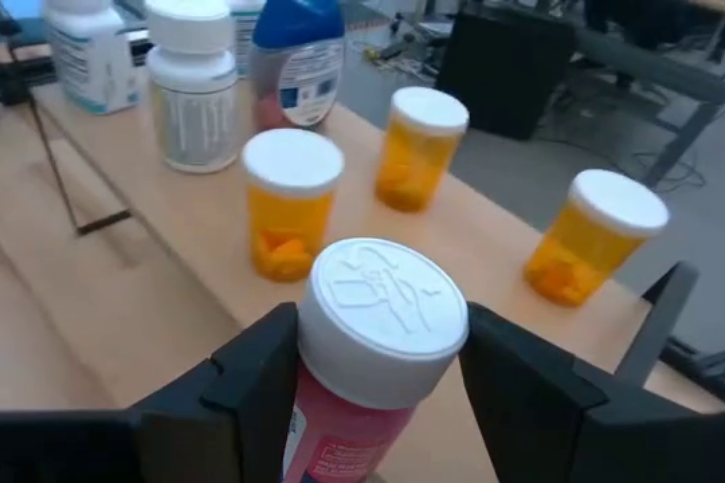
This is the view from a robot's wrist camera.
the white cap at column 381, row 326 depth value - 0.090 metres
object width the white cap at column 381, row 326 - 0.034 metres
